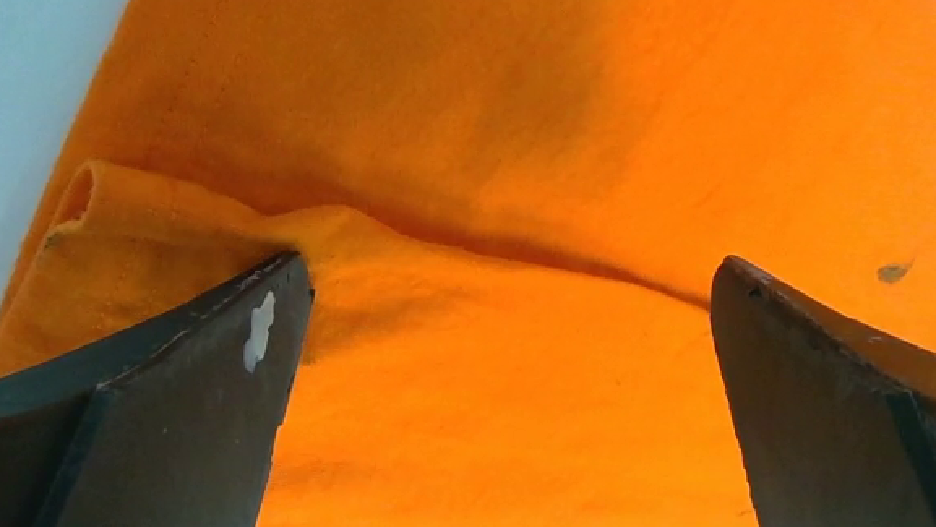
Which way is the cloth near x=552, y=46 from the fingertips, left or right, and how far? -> Right: 12 mm.
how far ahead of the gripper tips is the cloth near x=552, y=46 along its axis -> Around 43 mm.
